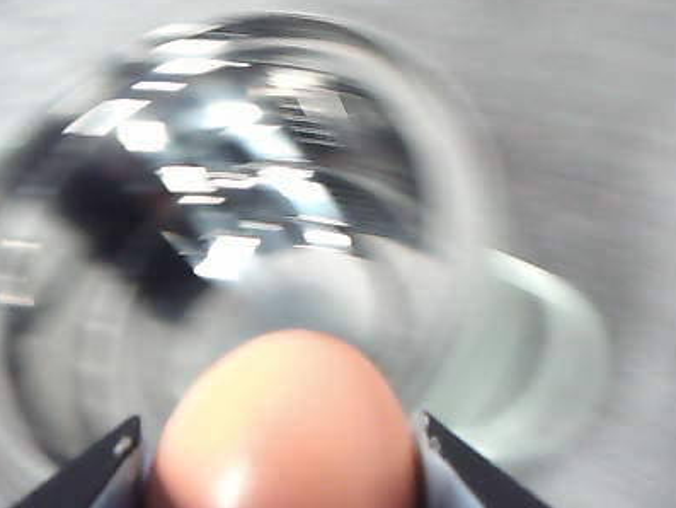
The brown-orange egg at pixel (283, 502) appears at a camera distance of 10 cm.
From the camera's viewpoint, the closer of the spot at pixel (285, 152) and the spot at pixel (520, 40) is the spot at pixel (285, 152).
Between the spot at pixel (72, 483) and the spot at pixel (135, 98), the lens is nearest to the spot at pixel (72, 483).
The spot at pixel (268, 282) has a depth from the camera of 42 cm.
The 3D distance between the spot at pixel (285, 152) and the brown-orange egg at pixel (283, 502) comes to 30 cm.
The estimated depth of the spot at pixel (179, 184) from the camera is 40 cm.
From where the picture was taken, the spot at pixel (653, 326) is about 37 cm away.
